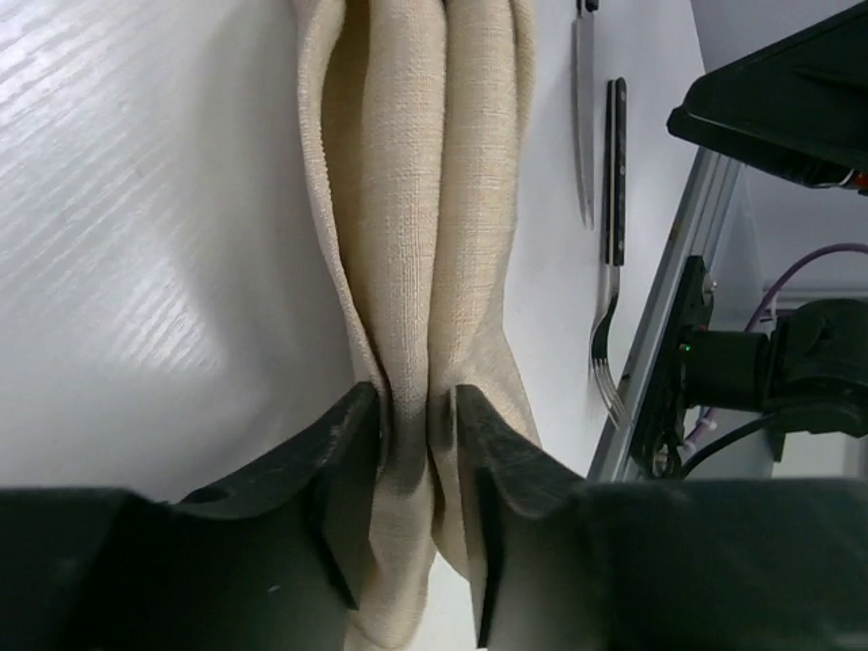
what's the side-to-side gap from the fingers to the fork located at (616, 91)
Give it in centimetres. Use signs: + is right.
11.6
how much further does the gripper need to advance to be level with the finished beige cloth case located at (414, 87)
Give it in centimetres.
5.0
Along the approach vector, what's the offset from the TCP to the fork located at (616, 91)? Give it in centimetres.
23.5
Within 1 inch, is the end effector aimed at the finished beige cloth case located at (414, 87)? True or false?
False.
